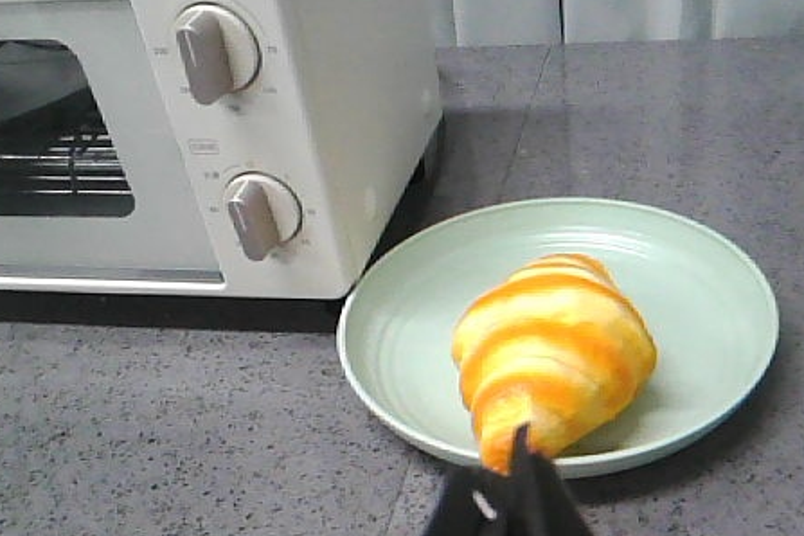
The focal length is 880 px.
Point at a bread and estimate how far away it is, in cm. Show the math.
Position in the image: (551, 357)
Edge pixels: (467, 411), (631, 300)
Size in pixels = sqrt((631 - 467)^2 + (411 - 300)^2) = 198 px
Actual size: about 7.9 cm
Depth = focal length * actual size / size in pixels = 880 * 7.9 / 198 = 35.1 cm
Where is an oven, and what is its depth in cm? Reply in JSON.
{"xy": [153, 80], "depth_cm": 37.1}
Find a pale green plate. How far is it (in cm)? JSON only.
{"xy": [718, 285], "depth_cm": 42.5}
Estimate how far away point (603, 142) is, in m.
0.591
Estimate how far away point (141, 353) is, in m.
0.448
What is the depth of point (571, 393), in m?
0.321
